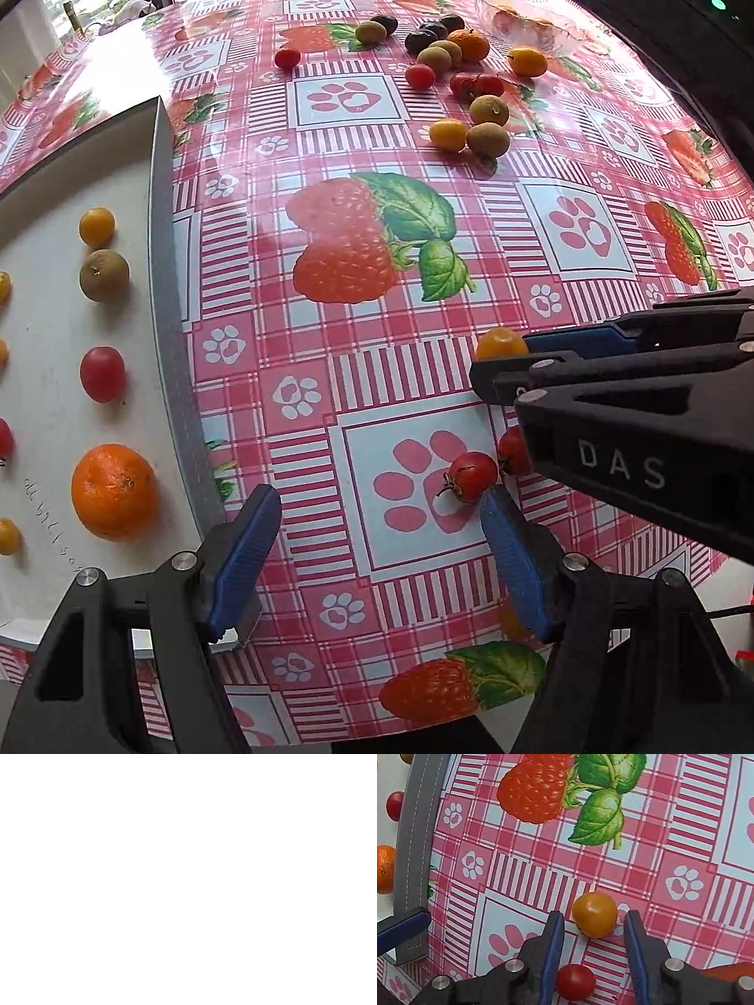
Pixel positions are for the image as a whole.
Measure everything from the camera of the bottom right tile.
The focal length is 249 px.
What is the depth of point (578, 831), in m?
0.135
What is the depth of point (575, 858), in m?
0.135
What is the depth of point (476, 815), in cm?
15.2
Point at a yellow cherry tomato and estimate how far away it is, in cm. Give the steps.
Pixel: (594, 909)
Opposite edges: (583, 894), (609, 934)
Size in pixels = √((609 - 583)² + (934 - 894)²) = 48 px
Actual size ≈ 2.3 cm
Distance = focal length × actual size / size in pixels = 249 × 2.3 / 48 = 11.9 cm
